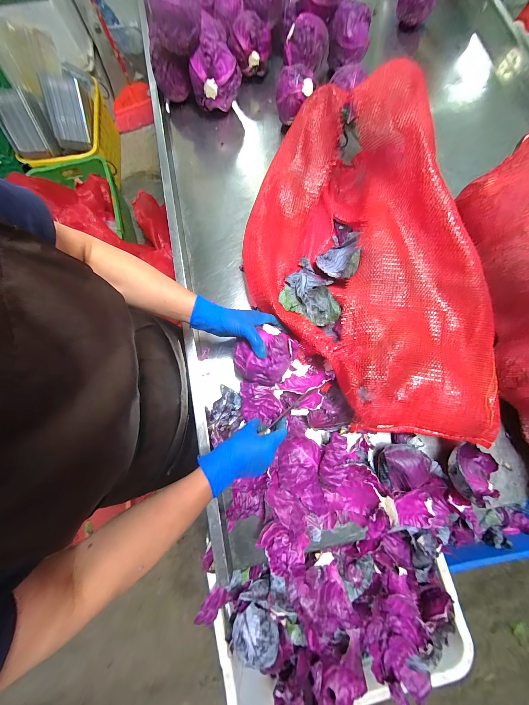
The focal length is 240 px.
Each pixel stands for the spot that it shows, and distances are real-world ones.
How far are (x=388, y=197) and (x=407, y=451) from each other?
519 mm

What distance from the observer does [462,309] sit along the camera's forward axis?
44.9cm

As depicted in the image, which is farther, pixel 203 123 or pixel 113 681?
pixel 113 681

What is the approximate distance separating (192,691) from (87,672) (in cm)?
51.6

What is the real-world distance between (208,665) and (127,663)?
0.394 metres

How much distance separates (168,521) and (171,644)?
4.449ft

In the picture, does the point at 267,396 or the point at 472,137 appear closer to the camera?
the point at 267,396

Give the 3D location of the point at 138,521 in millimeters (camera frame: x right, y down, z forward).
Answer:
(-161, 216, 303)

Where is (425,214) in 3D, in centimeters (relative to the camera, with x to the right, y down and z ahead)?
(30.9, -26.5, 45.5)

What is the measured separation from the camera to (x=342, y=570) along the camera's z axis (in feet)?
1.789

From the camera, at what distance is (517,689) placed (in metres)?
0.939

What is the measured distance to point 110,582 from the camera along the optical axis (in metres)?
0.258

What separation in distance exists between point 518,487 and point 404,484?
229 mm

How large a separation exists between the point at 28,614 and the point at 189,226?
69.1 centimetres

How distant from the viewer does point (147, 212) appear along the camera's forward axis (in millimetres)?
1309

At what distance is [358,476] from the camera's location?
437 mm

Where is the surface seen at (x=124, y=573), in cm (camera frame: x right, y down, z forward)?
(-15.8, 24.9, 26.7)

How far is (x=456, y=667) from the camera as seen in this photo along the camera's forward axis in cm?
55.3

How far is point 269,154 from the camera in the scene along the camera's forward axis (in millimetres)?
658

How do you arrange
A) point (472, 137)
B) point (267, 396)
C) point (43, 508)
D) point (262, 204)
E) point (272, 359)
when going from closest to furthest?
point (43, 508), point (272, 359), point (267, 396), point (262, 204), point (472, 137)

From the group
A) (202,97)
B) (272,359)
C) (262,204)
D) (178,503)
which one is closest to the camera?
(178,503)

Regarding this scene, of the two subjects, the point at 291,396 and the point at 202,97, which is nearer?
the point at 291,396

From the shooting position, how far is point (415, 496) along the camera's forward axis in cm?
43.1
